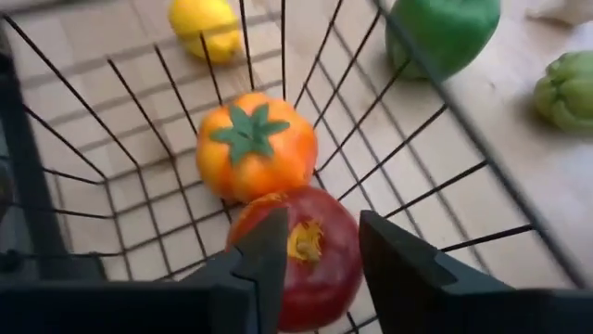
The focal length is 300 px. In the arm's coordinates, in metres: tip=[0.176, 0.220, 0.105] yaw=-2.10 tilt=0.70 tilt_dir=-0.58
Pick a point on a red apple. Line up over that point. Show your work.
Red apple: pixel (306, 264)
Going straight down, the gripper lands at: (317, 232)
Error right in the picture ~ -0.006 m
Error up in the picture ~ -0.014 m
Picture right, in the arm's axes = (cos(yaw), sin(yaw)) = (cos(-2.10), sin(-2.10)) = (-0.505, -0.863)
Picture up, in the arm's axes = (-sin(yaw), cos(yaw)) = (0.863, -0.505)
Move = error right * picture right + error up * picture up = -0.006 * (-0.505, -0.863) + (-0.014) * (0.863, -0.505) = (-0.009, 0.012) m
Target = tip + move = (0.176, 0.220) + (-0.009, 0.012) = (0.167, 0.232) m
Distance to move = sqrt((-0.009)**2 + 0.012**2) = 0.015 m
Already lined up (within 0.02 m)? 0.015 < 0.02, so yes
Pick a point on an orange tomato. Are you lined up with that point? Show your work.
Orange tomato: pixel (255, 152)
Going straight down, the gripper lands at: (317, 232)
Error right in the picture ~ -0.034 m
Error up in the picture ~ 0.048 m
Picture right, in the arm's axes = (cos(yaw), sin(yaw)) = (cos(-2.10), sin(-2.10)) = (-0.505, -0.863)
Picture up, in the arm's axes = (-sin(yaw), cos(yaw)) = (0.863, -0.505)
Move = error right * picture right + error up * picture up = -0.034 * (-0.505, -0.863) + 0.048 * (0.863, -0.505) = (0.059, 0.005) m
Target = tip + move = (0.176, 0.220) + (0.059, 0.005) = (0.235, 0.225) m
Distance to move = sqrt(0.059**2 + 0.005**2) = 0.059 m
Lined up (within 0.02 m)? 0.059 >= 0.02, so no
